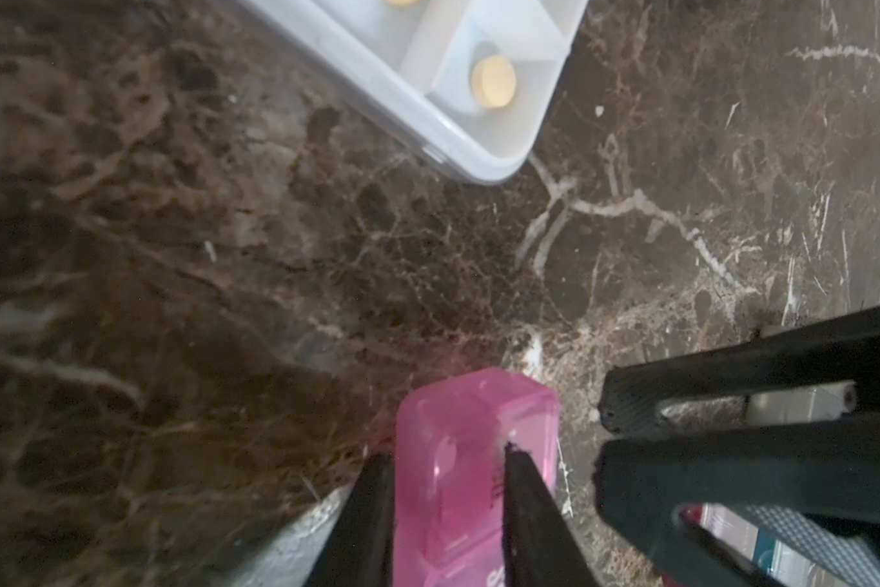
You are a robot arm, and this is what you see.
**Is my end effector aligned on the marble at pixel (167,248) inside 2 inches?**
No

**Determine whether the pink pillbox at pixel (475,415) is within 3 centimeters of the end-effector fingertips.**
Yes

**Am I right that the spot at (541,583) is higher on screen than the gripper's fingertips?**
No

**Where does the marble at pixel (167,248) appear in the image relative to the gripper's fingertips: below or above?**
Above

